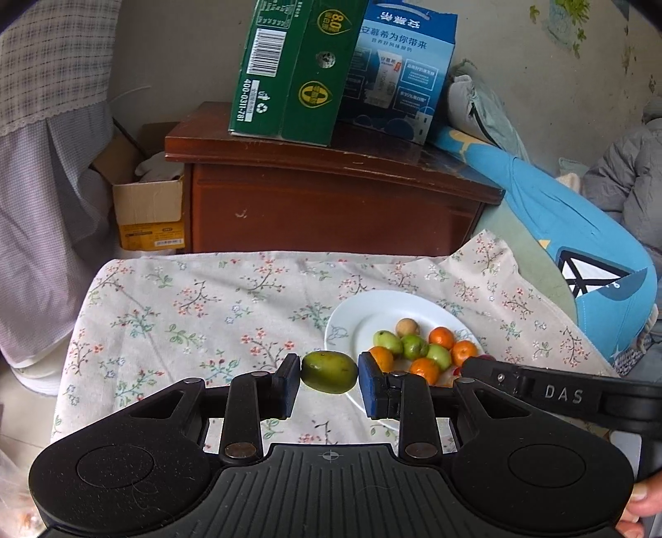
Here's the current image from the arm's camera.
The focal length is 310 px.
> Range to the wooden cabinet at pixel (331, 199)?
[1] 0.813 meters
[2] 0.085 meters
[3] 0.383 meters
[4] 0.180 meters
3
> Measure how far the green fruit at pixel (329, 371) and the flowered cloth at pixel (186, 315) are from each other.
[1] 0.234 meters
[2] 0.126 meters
1
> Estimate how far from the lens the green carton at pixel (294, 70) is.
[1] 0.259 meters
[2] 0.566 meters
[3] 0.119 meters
1
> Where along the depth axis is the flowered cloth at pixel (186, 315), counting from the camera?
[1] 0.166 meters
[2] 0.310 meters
2
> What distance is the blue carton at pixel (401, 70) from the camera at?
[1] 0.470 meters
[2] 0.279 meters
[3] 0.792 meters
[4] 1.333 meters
1
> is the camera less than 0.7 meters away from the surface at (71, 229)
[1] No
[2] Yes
2
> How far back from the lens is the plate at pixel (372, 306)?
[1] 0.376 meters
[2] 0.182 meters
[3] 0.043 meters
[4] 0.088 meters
1
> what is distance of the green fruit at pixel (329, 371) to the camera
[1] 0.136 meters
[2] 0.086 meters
1
